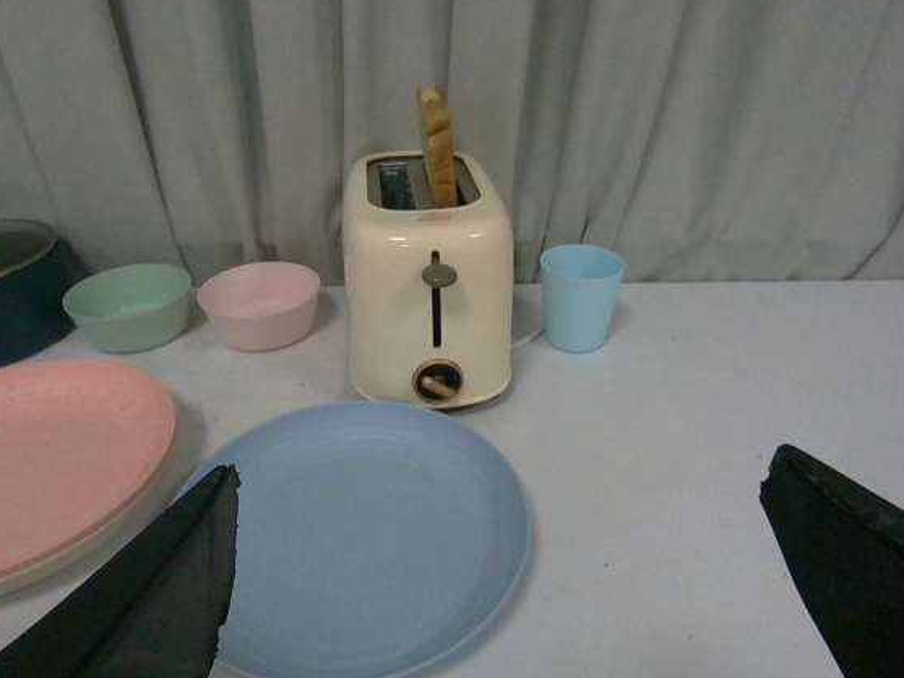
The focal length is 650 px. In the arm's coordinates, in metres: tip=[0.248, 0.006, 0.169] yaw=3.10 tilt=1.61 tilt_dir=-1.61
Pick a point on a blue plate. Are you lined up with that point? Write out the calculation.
Blue plate: at (383, 519)
Where the gripper would land if lowered straight down: below the picture
Offset right in the picture ~ -0.040 m
Offset up in the picture ~ 0.245 m
Picture right, in the arm's axes = (cos(yaw), sin(yaw)) = (cos(3.10), sin(3.10)) = (-0.999, 0.042)
Picture up, in the arm's axes = (-sin(yaw), cos(yaw)) = (-0.042, -0.999)
Move = offset right * picture right + offset up * picture up = -0.040 * (-0.999, 0.042) + 0.245 * (-0.042, -0.999) = (0.030, -0.246) m
Target = tip + move = (0.248, 0.006) + (0.030, -0.246) = (0.278, -0.240) m
Distance to move = sqrt(0.030**2 + (-0.246)**2) = 0.248 m
Lined up (within 0.02 m)? 0.248 >= 0.02, so no
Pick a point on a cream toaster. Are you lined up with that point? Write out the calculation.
Cream toaster: at (427, 268)
Where the gripper would land if lowered straight down: below the picture
Offset right in the picture ~ -0.008 m
Offset up in the picture ~ 0.344 m
Picture right, in the arm's axes = (cos(yaw), sin(yaw)) = (cos(3.10), sin(3.10)) = (-0.999, 0.042)
Picture up, in the arm's axes = (-sin(yaw), cos(yaw)) = (-0.042, -0.999)
Move = offset right * picture right + offset up * picture up = -0.008 * (-0.999, 0.042) + 0.344 * (-0.042, -0.999) = (-0.006, -0.344) m
Target = tip + move = (0.248, 0.006) + (-0.006, -0.344) = (0.242, -0.338) m
Distance to move = sqrt((-0.006)**2 + (-0.344)**2) = 0.344 m
Lined up (within 0.02 m)? 0.344 >= 0.02, so no
